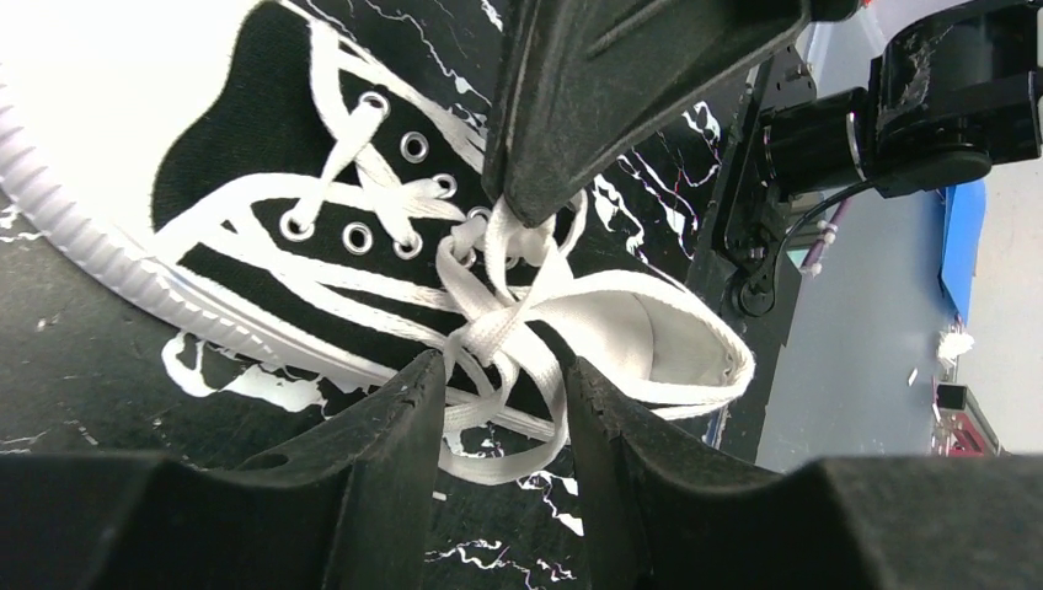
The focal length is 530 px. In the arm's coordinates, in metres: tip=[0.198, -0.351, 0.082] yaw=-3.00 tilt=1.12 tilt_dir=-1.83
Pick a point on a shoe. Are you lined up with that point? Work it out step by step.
Shoe: at (240, 171)
Going straight down, the gripper lands at: (503, 363)
Offset right in the image ≈ -0.064 m
Offset up in the image ≈ 0.049 m
Image right, in the arm's axes = (cos(yaw), sin(yaw)) = (cos(-3.00), sin(-3.00)) = (-0.990, -0.141)
Image up, in the arm's axes = (-sin(yaw), cos(yaw)) = (0.141, -0.990)
Move = offset right × image right + offset up × image up = -0.064 × (-0.990, -0.141) + 0.049 × (0.141, -0.990) = (0.070, -0.039) m
Goal = tip + move = (0.198, -0.351) + (0.070, -0.039) = (0.268, -0.390) m
Distance to move = √(0.070² + (-0.039)²) = 0.080 m
Lined up (within 0.02 m)? 0.080 ≥ 0.02, so no
